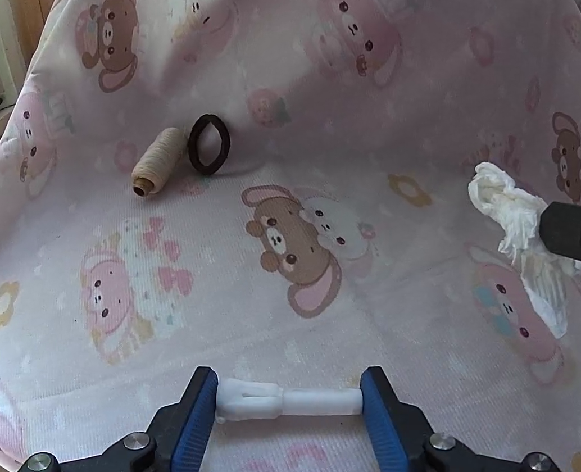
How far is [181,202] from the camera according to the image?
0.21 metres

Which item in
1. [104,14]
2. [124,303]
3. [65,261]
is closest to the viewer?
[124,303]

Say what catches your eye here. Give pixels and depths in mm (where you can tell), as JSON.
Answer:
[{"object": "dark hair tie", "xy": [209, 144]}, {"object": "pink bear-print cloth", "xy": [289, 226], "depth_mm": 191}, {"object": "beige thread spool", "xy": [157, 169]}, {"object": "white plastic stick", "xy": [289, 401], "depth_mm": 111}]

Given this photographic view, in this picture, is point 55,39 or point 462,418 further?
point 55,39

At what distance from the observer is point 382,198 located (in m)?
0.21

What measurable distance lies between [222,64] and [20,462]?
0.845 ft

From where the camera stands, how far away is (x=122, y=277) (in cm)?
16.6

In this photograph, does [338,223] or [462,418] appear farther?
[338,223]

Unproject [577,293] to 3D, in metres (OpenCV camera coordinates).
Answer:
(0.178, 0.028, 0.157)

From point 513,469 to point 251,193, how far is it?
195mm

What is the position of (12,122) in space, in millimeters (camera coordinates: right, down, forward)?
(-199, -92, 181)

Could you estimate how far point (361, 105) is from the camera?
0.22m

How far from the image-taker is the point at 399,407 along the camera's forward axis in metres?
0.09

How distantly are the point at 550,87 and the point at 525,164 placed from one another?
7.3 cm

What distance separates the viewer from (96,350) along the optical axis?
0.13 metres

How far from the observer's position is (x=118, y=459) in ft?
0.20

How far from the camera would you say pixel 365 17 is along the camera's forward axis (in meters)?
0.17

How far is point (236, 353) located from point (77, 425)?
7.7cm
